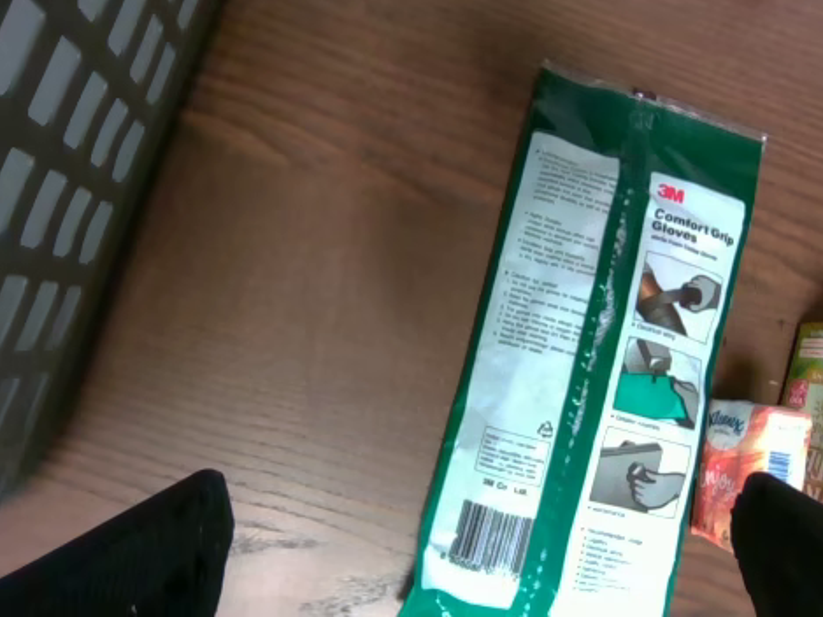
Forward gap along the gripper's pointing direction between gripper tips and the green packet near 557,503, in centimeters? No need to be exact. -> About 14 cm, forward only.
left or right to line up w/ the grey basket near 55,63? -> Left, as far as I can tell.
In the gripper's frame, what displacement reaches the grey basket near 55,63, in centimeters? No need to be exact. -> Move 12 cm left, 6 cm up and 11 cm forward.
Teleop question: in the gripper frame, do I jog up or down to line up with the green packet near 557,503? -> Go down.
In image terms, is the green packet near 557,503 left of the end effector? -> No
